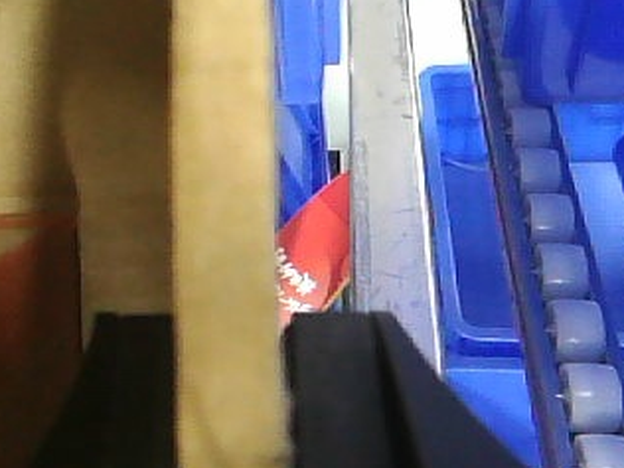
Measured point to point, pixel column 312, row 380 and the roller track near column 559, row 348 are 0.407 metres apart.
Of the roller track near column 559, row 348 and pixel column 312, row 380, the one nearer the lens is pixel column 312, row 380.
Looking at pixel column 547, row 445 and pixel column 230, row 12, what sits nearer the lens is pixel column 230, row 12.
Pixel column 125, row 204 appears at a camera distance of 0.252 metres.
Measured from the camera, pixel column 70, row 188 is 0.252 metres away.
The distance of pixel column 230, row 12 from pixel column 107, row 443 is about 0.041 metres.
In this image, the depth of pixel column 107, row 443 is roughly 0.091 metres.
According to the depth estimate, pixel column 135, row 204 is 0.252 metres from the camera.
